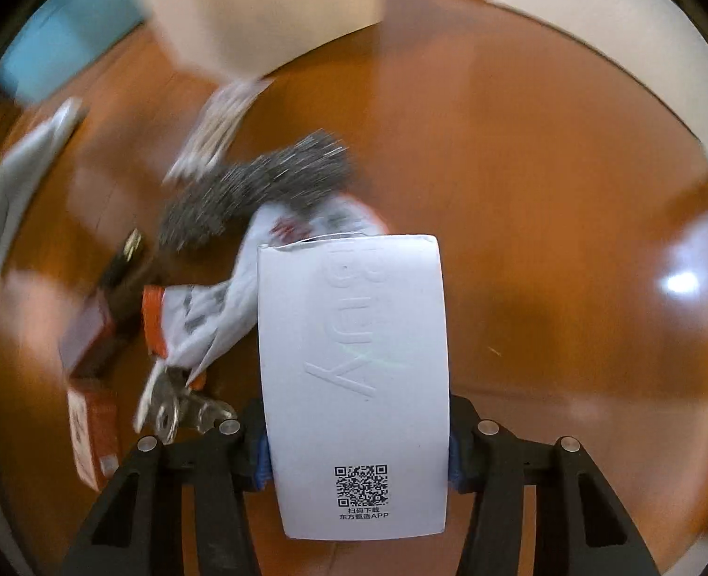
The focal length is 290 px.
I need to know which is nearer the camera, the point at (203,197) or the white cardboard box seen at (357,353). Answer in a sentence. -> Of the point at (203,197) and the white cardboard box seen at (357,353), nearest the camera position is the white cardboard box seen at (357,353).
How far is it from the point at (152,212) over to the white cardboard box seen at (357,353), in centimeters? Answer in a sentence. -> The estimated distance from the white cardboard box seen at (357,353) to the point at (152,212) is 21.1 cm.
Using depth, how far is the point at (371,322) from the point at (211,158), in centimeters? Reply in plain English. -> Straight-line distance, the point at (371,322) to the point at (211,158): 19.7 cm.
